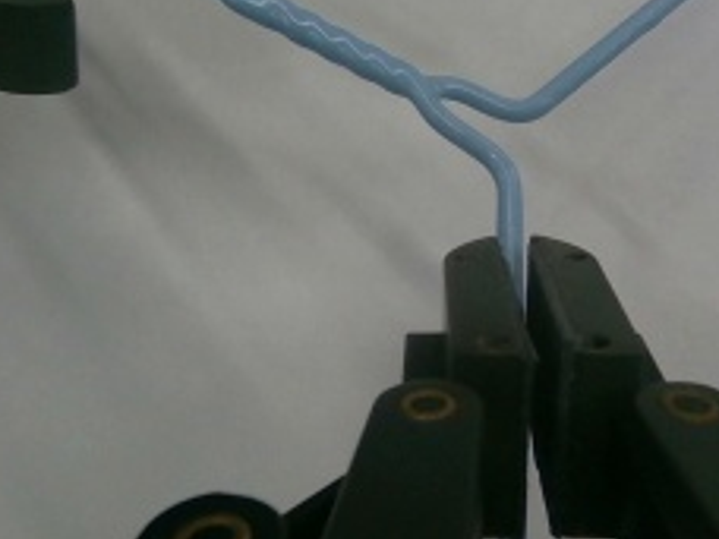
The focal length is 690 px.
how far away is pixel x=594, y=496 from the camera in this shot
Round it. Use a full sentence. As far as I can tell, pixel x=594, y=496 is 0.07 meters from the camera.
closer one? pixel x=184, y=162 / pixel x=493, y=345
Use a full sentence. Of pixel x=184, y=162 and pixel x=493, y=345, the lower depth value goes to pixel x=493, y=345.
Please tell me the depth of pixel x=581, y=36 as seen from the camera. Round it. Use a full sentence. The distance between the lens and pixel x=581, y=36 is 0.17 meters.
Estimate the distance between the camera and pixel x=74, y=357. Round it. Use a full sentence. In this image, the depth of pixel x=74, y=357 is roughly 0.16 meters.
